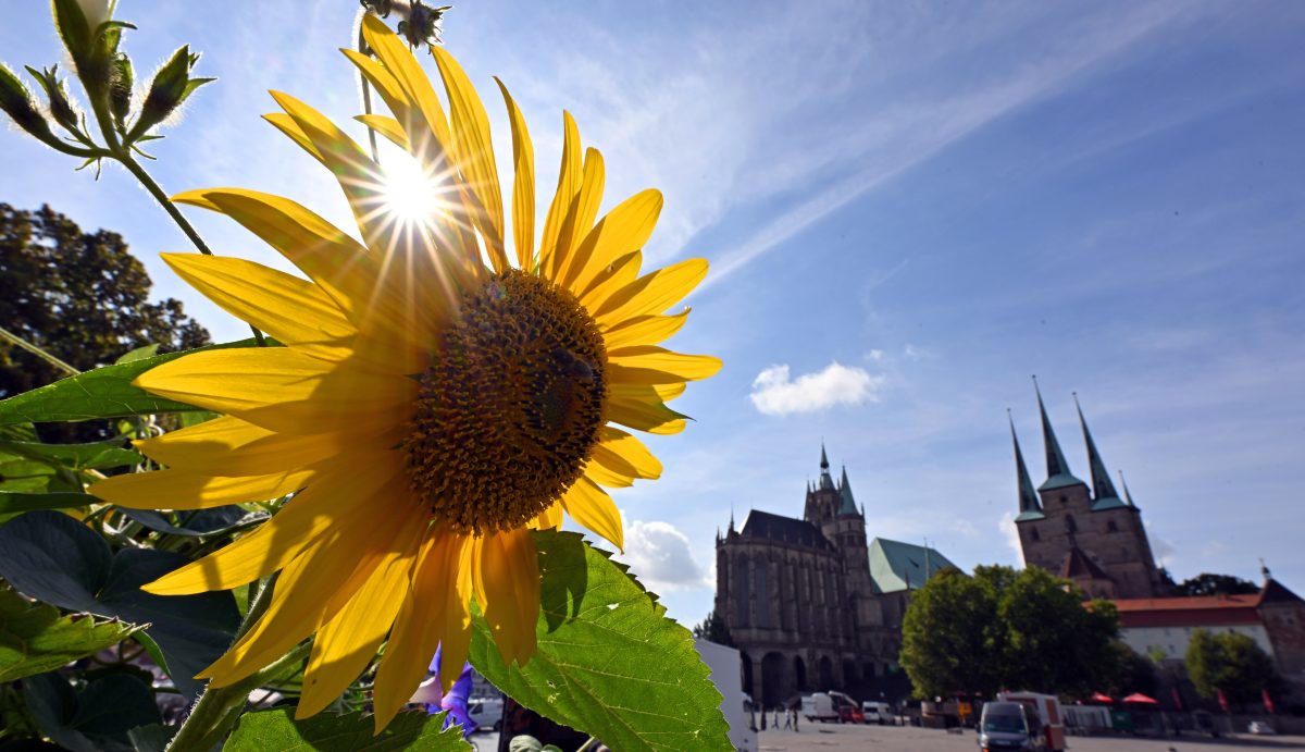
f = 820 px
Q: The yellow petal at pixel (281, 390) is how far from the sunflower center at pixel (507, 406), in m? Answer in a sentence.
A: The sunflower center at pixel (507, 406) and the yellow petal at pixel (281, 390) sit about 0.075 m from each other.
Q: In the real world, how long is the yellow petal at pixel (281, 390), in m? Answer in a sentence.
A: Measured end to end, the yellow petal at pixel (281, 390) is approximately 0.092 m.
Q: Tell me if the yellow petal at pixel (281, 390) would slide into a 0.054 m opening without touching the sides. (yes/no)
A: Yes
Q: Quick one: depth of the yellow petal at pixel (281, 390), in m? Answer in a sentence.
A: The yellow petal at pixel (281, 390) lies at roughly 0.279 m from the camera.
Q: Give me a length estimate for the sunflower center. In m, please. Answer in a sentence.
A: The object referred to as the sunflower center is roughly 0.092 m long.
